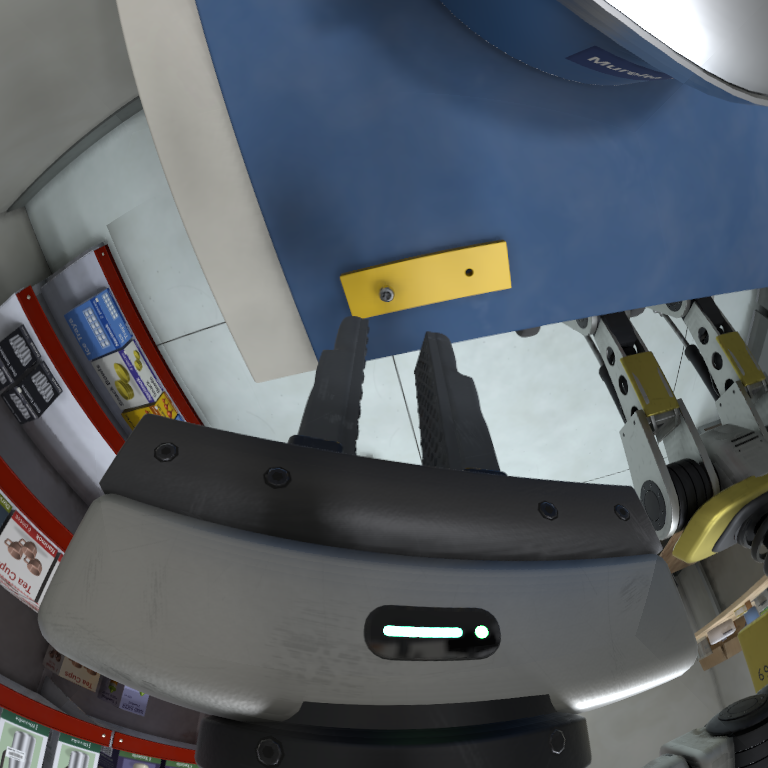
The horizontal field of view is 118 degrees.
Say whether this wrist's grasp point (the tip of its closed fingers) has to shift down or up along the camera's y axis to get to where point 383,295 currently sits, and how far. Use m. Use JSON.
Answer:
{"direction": "up", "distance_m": 0.035}

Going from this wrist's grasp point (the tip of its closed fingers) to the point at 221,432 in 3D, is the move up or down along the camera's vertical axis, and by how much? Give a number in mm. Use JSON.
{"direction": "down", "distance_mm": 25}

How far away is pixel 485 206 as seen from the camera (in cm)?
19.1

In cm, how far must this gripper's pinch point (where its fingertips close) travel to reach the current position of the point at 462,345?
110.6

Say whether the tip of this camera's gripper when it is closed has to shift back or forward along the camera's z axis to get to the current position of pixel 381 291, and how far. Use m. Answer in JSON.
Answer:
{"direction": "forward", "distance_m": 0.055}

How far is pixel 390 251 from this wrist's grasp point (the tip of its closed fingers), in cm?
8.4

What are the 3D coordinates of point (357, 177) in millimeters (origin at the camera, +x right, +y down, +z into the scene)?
(-15, -114, 183)

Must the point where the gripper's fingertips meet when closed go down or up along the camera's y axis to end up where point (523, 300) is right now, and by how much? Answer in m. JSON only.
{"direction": "up", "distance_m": 0.038}

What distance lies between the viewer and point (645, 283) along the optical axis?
0.210 m

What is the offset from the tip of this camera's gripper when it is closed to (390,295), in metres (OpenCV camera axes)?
(0.000, -0.035, 0.057)

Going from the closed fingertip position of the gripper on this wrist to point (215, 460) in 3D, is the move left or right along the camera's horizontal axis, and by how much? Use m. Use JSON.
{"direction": "left", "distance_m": 0.032}

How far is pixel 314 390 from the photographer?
101 mm

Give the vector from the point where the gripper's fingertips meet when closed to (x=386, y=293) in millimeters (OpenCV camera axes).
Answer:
(-2, -36, 59)

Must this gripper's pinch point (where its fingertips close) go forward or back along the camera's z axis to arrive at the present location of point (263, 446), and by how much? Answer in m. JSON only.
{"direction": "back", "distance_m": 0.088}

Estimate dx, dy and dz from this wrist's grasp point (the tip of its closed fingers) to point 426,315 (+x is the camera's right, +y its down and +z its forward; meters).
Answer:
(0.023, -0.028, 0.080)

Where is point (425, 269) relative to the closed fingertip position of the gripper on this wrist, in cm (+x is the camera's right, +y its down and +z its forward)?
(2.1, -5.1, 5.6)

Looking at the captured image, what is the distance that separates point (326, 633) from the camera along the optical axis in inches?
1.53
